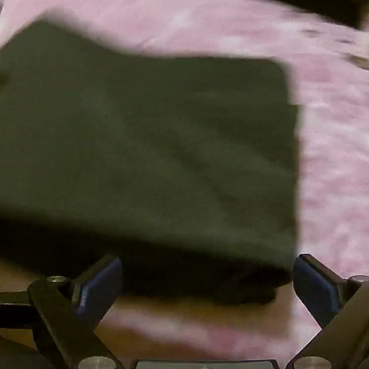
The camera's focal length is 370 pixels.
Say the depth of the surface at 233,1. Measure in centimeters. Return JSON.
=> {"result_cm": 56.1}
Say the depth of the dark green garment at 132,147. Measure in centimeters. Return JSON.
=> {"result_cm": 24.2}
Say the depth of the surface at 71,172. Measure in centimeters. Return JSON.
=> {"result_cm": 22.5}
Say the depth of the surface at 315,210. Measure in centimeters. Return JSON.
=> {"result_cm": 28.5}
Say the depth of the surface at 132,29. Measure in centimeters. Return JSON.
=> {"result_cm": 46.6}
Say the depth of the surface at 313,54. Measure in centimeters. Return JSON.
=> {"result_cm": 46.2}
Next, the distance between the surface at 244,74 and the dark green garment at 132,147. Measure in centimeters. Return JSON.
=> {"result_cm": 11.5}
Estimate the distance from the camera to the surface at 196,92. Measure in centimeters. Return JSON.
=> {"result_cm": 28.0}
